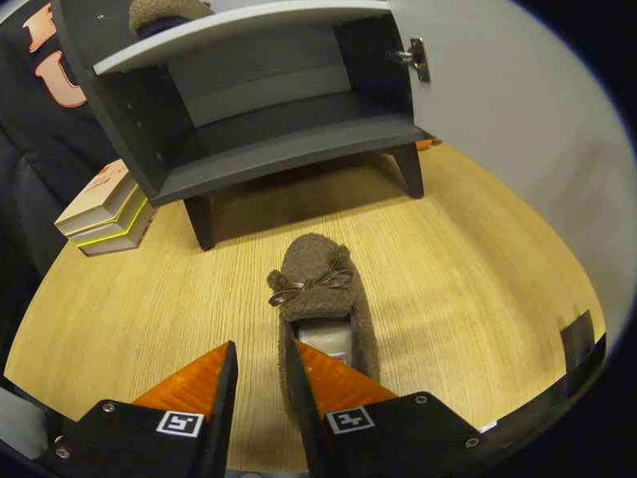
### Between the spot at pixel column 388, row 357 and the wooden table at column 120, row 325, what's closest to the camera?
spot at pixel column 388, row 357

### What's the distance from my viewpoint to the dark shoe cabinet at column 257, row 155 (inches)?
10.6

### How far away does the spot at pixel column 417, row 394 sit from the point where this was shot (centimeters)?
7.7

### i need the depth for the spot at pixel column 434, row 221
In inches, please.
11.7

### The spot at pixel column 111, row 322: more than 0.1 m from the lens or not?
Yes

